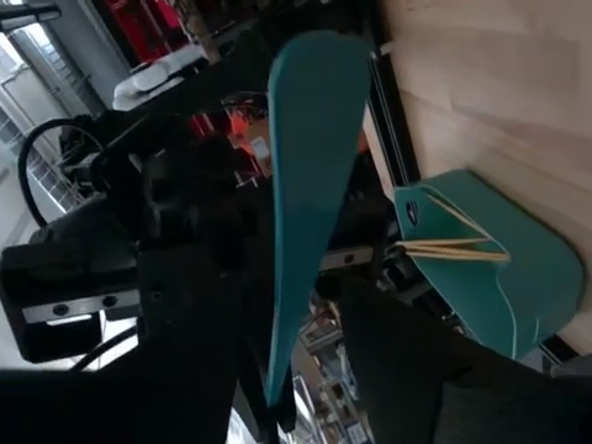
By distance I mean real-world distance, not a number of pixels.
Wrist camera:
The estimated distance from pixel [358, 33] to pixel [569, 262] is 33.6cm.
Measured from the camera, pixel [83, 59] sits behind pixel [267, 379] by 358.7cm.
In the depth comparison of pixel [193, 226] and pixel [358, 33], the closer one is pixel [193, 226].
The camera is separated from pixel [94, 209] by 24.6cm.
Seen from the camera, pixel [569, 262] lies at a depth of 36.4cm.
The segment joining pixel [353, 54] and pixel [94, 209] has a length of 21.7cm.
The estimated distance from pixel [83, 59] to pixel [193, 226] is 438.0cm.
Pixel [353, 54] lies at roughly 8.3cm from the camera.
